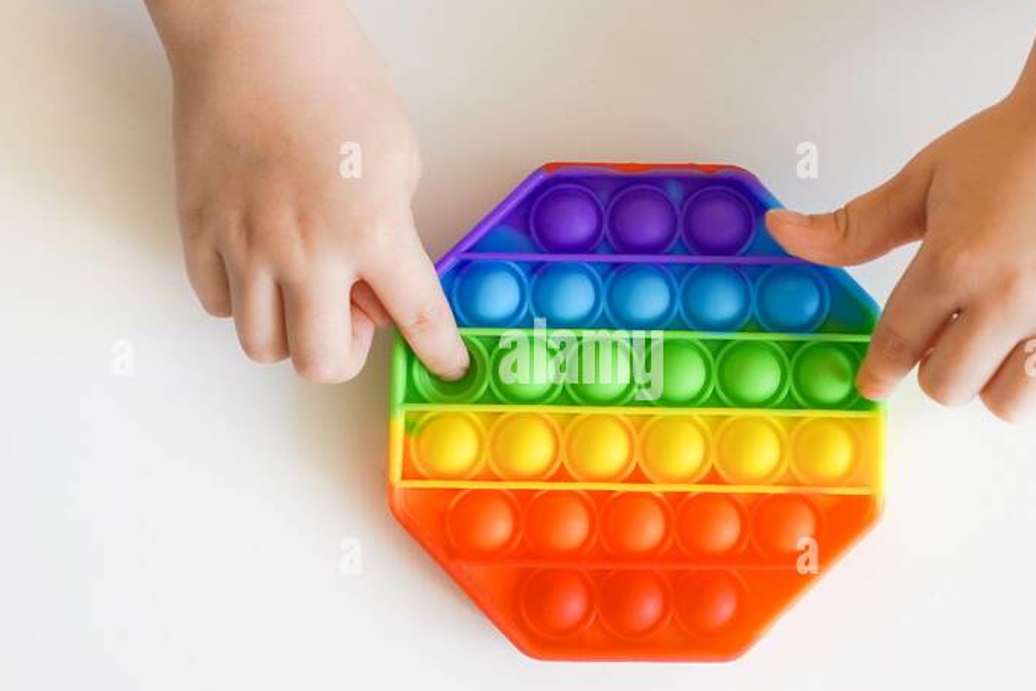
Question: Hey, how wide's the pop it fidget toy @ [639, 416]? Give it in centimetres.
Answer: Around 12 centimetres, I'd say.

